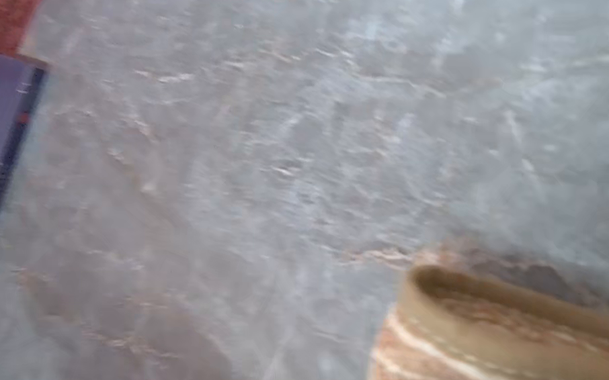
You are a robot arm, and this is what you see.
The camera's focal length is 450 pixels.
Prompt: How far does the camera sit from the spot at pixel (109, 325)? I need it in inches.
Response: 9.0

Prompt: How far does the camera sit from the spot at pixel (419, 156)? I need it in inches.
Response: 5.5

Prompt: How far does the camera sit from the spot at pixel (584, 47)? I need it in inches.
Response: 4.5

